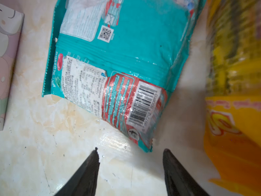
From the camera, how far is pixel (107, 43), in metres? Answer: 0.094 m.
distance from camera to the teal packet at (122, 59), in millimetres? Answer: 88 mm.
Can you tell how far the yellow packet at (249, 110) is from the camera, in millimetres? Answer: 47 mm.
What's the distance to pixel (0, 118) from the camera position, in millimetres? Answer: 200 mm.
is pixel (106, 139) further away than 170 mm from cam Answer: No.
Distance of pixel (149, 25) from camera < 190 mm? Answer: Yes.
